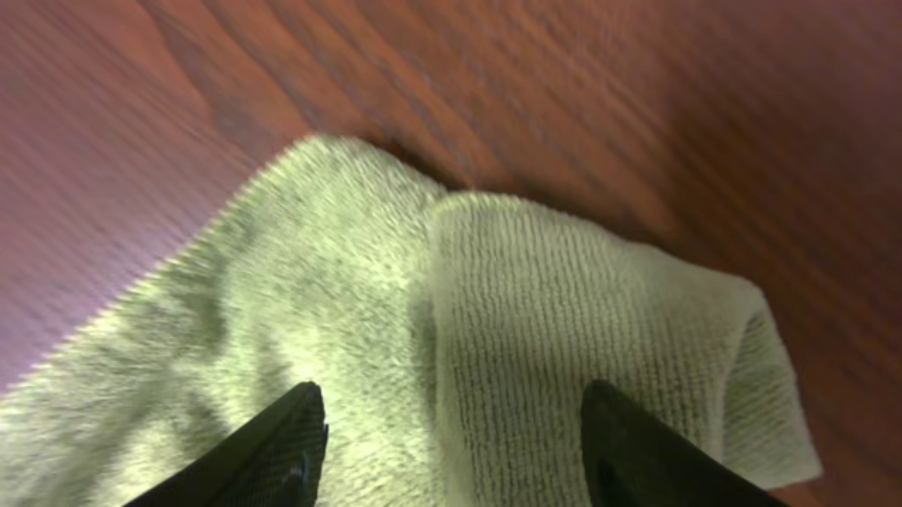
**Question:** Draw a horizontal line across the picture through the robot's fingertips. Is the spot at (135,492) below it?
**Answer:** yes

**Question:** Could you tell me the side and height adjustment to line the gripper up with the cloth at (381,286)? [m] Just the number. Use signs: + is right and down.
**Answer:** [-0.019, -0.006]

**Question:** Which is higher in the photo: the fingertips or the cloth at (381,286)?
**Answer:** the cloth at (381,286)

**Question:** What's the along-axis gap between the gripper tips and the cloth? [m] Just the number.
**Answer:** 0.045

